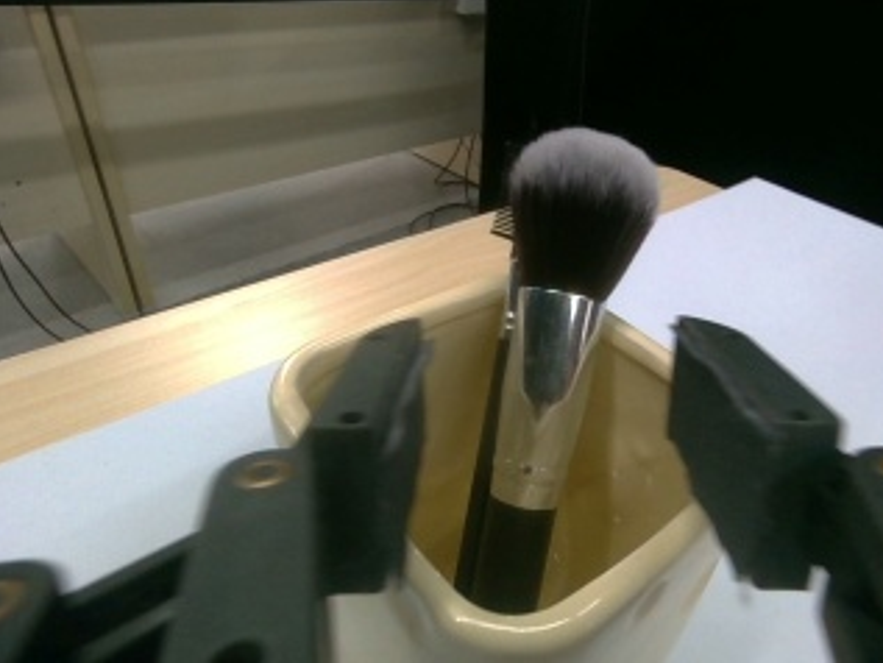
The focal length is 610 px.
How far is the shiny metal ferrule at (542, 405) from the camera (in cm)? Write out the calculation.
Real size: about 5.0 cm
Opposite edges: (525, 508), (562, 294)
Apparent size = sqrt((562 - 525)^2 + (508 - 294)^2) = 217 px
Depth = focal length * real size / apparent size = 610 * 5.0 / 217 = 14.1 cm
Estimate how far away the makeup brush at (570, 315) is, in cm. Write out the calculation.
Real size: about 9.7 cm
Opposite edges: (547, 554), (589, 133)
Apparent size = sqrt((589 - 547)^2 + (554 - 133)^2) = 423 px
Depth = focal length * real size / apparent size = 610 * 9.7 / 423 = 14.0 cm
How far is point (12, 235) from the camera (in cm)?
109.1
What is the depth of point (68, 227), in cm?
115.7
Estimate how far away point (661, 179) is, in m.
0.58
